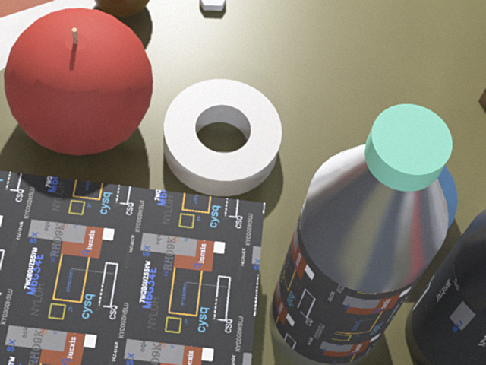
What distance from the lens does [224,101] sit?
21.98 inches

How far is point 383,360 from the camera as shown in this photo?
20.24 inches

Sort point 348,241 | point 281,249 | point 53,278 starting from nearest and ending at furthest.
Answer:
point 348,241 < point 53,278 < point 281,249

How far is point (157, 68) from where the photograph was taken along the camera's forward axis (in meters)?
0.588

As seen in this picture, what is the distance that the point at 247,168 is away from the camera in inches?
21.22

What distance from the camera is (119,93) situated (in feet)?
1.654

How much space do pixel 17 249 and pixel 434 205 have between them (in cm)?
21.9

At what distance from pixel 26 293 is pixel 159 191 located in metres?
0.087

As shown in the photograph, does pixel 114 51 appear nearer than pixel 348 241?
No

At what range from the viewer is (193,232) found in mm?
503

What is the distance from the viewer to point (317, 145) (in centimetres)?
57.3

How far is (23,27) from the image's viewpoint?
0.593 m

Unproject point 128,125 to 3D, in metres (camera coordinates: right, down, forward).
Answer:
(-0.061, -0.031, 0.519)

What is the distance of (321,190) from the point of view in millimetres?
396

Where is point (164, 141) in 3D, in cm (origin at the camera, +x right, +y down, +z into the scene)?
(-4.5, -2.3, 55.0)

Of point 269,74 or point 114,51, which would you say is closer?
point 114,51

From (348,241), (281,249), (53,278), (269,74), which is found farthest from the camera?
(269,74)

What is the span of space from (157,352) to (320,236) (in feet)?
0.398

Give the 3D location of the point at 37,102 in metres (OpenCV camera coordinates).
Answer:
(-0.106, -0.041, 0.499)

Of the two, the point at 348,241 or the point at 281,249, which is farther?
the point at 281,249

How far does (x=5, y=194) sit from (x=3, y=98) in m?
0.086

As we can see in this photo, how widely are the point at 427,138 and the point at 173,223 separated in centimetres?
18.5

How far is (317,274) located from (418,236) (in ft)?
0.173
